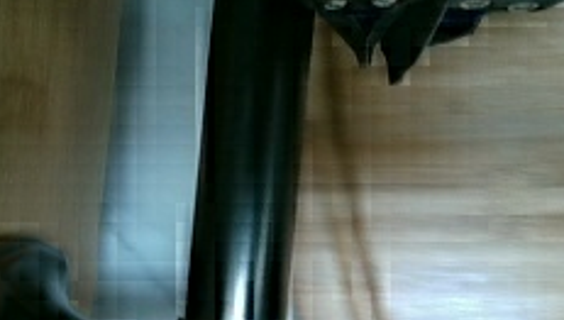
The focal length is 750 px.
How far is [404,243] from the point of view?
221mm

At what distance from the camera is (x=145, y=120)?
244 mm

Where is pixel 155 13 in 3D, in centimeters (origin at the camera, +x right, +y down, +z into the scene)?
(-4.2, -4.8, 24.8)

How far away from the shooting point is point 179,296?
9.38 inches

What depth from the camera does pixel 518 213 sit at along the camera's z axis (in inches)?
8.69

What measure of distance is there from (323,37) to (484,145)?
57 mm

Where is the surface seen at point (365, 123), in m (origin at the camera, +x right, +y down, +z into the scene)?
(0.024, -0.011, 0.225)

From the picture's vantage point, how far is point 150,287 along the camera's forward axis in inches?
9.42

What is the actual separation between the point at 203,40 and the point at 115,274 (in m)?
0.081

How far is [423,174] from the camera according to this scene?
0.731 ft

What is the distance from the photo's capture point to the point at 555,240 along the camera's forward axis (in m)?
0.219

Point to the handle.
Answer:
[245,213]

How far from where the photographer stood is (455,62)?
226 millimetres

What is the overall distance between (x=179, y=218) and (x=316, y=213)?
47mm

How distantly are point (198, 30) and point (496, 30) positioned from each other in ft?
0.302
